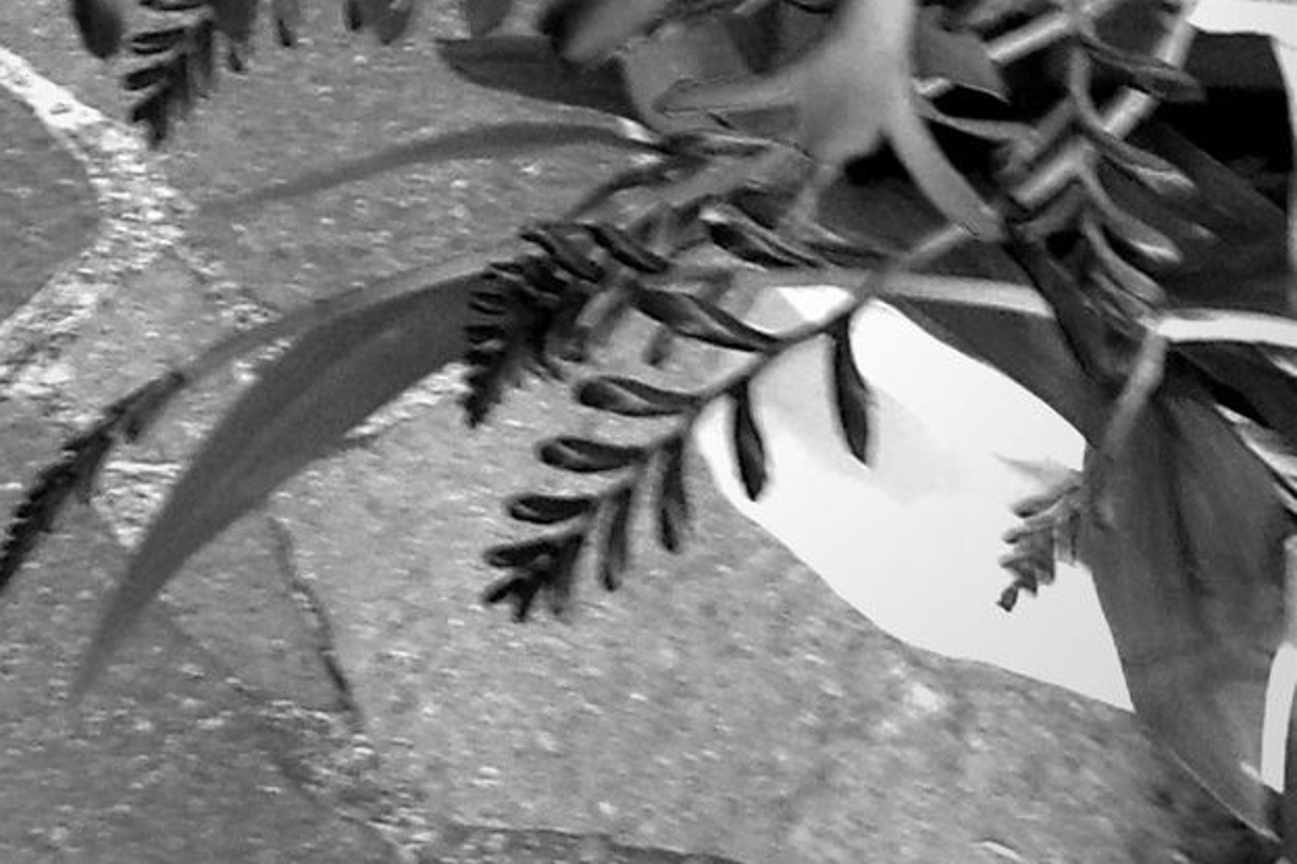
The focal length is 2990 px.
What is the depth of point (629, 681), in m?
0.686
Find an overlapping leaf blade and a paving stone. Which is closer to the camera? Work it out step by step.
Overlapping leaf blade: pixel (294, 421), depth ≈ 56.0 cm
Paving stone: pixel (723, 710), depth ≈ 68.1 cm
Comparison: 56.0 < 68.1
Closer to the camera: overlapping leaf blade
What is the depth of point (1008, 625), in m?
0.592
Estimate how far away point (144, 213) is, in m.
0.775
